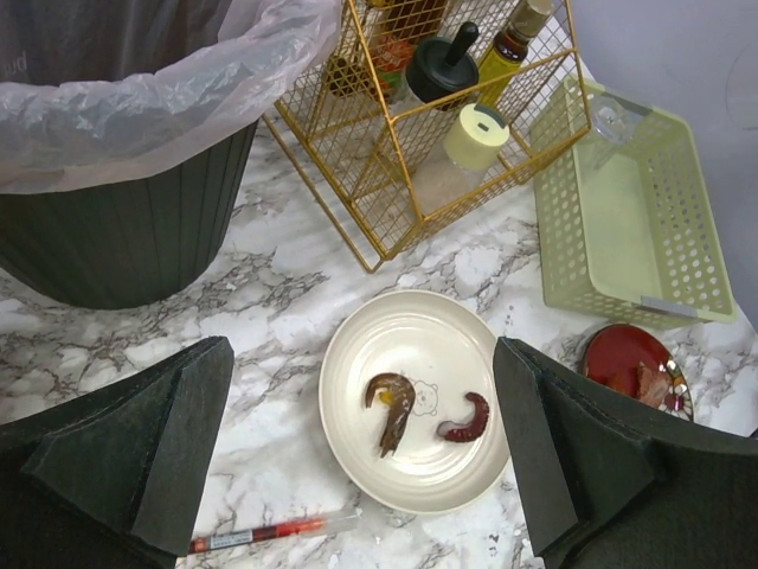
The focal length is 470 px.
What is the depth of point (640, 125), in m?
0.629
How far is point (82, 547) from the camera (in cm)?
7.6
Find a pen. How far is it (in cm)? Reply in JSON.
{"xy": [267, 534], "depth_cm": 35.3}
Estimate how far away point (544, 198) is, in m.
0.569
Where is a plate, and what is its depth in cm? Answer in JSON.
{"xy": [415, 473], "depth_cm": 41.5}
